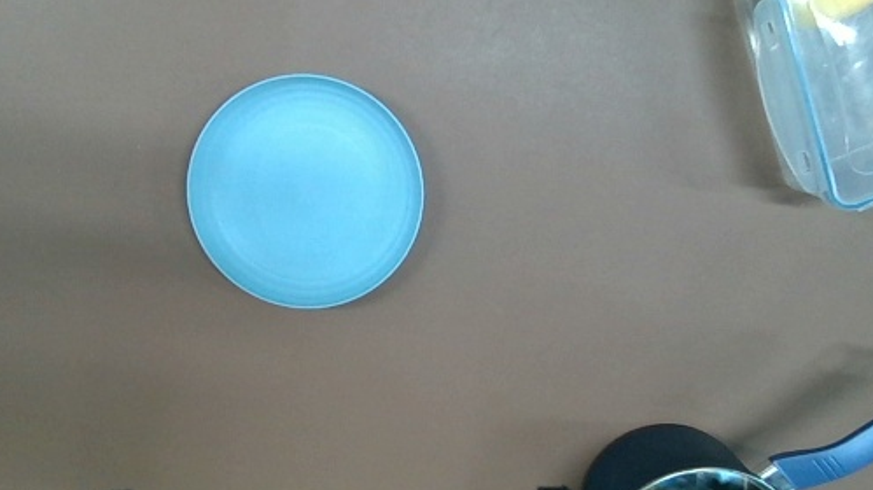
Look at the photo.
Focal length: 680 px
If a spotlight crossed the photo starting at the left edge, would it light the blue plate seen at (303, 188) after or before lighting the centre?
before
Starting from the middle of the photo, should the arm slide left or right to touch the blue plate seen at (303, 188)?
left
